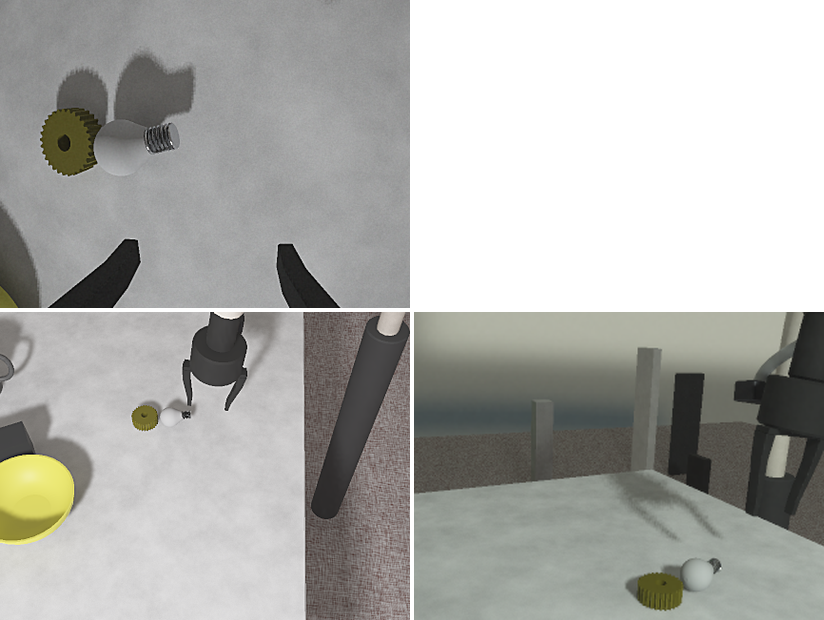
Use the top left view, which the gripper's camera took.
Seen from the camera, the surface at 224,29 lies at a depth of 19.1cm.
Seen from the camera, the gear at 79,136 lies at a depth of 20.6cm.
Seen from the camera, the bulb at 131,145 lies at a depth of 18.5cm.
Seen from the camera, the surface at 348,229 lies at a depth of 19.5cm.
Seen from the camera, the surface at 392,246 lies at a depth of 18.9cm.
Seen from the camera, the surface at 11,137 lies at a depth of 24.5cm.
